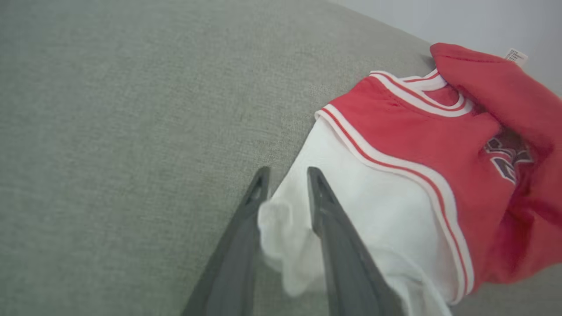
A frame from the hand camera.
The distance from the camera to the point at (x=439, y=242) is 122 millimetres.
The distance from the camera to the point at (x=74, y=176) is 102 millimetres.
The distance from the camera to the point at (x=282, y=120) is 149 millimetres.
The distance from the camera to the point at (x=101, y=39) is 146 millimetres.
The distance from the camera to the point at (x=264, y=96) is 155 millimetres.
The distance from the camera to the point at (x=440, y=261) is 117 millimetres.
